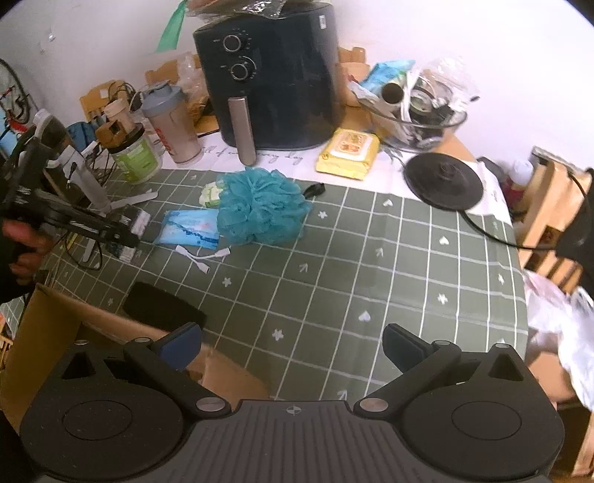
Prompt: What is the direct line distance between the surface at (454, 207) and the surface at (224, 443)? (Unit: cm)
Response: 45.5 cm

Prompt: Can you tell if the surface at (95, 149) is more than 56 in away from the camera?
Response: nope

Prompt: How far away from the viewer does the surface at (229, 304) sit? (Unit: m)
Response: 0.366 m

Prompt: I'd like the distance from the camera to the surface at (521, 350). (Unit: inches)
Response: 10.4 in

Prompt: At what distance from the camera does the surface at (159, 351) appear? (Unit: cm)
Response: 8.9 cm

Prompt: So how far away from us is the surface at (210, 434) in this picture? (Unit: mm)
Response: 45 mm

